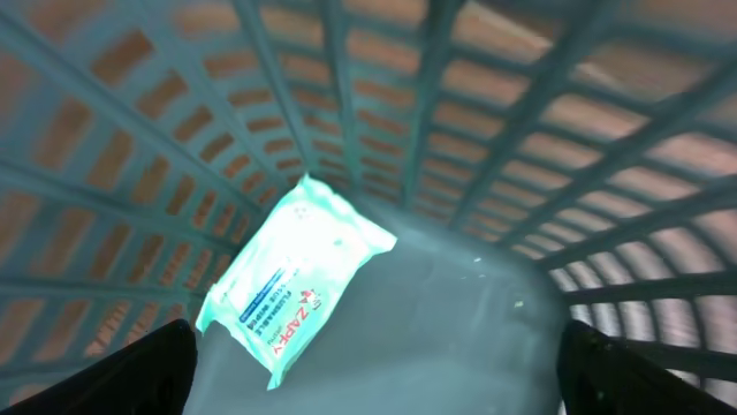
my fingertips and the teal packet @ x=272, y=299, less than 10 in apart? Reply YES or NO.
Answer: YES
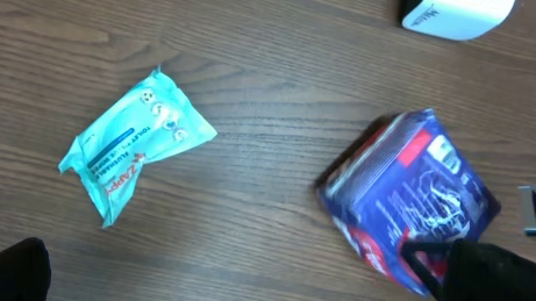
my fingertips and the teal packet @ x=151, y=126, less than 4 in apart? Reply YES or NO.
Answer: NO
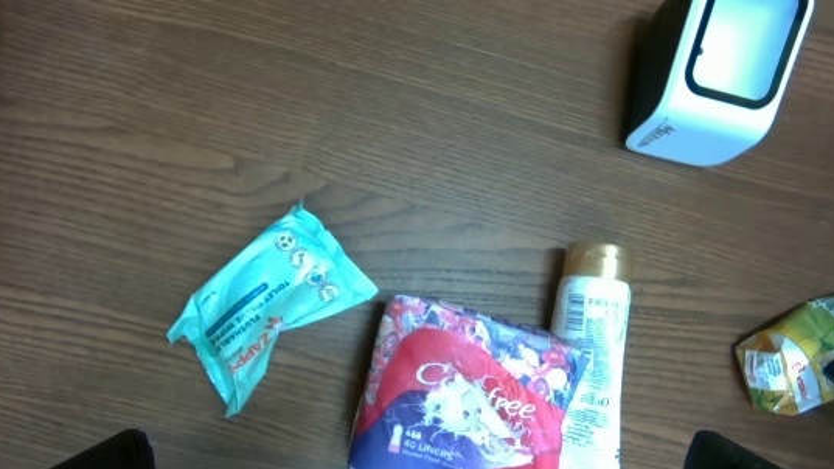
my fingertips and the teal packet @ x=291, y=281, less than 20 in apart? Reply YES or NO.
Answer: YES
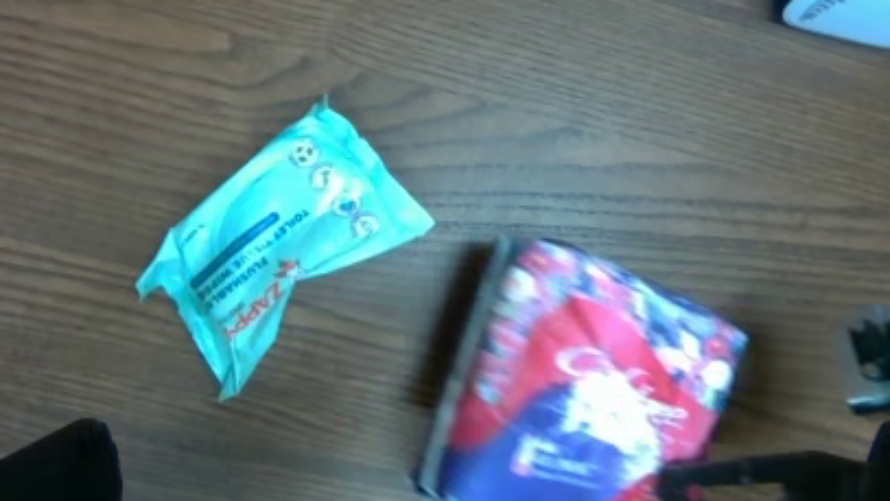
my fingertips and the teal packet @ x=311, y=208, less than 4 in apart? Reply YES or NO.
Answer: NO
